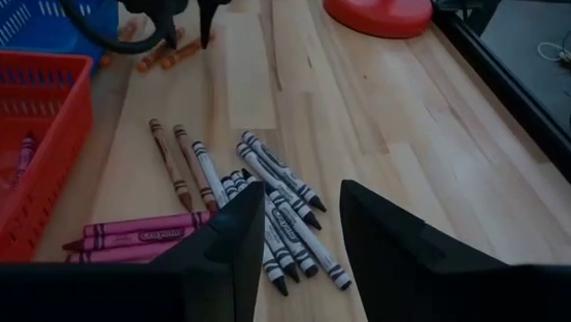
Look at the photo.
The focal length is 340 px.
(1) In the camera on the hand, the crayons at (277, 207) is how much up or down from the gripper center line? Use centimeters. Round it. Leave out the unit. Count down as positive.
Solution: +7
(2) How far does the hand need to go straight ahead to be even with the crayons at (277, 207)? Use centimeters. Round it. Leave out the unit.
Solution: 11
